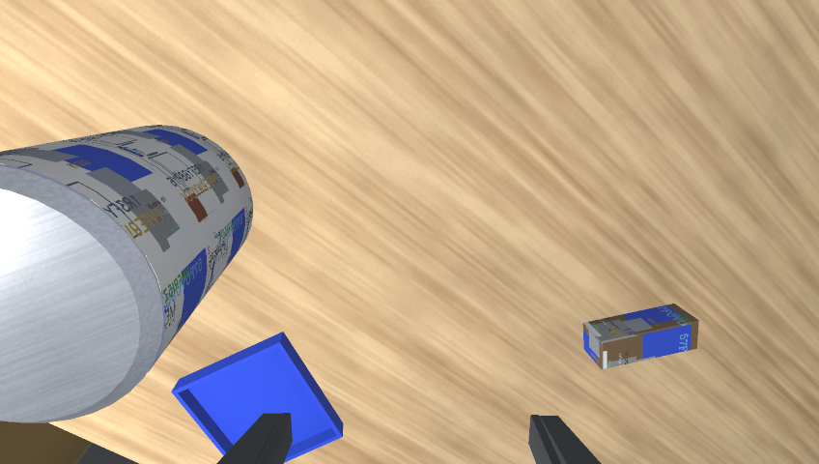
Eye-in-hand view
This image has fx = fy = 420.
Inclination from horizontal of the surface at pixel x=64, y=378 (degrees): 0 deg
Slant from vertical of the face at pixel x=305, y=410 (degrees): 90 deg
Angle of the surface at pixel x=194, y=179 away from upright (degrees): 0 deg
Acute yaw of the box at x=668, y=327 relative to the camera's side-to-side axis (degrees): 10 deg
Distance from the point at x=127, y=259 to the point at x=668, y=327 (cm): 26 centimetres
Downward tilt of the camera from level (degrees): 70 deg
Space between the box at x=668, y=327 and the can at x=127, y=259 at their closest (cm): 20 centimetres
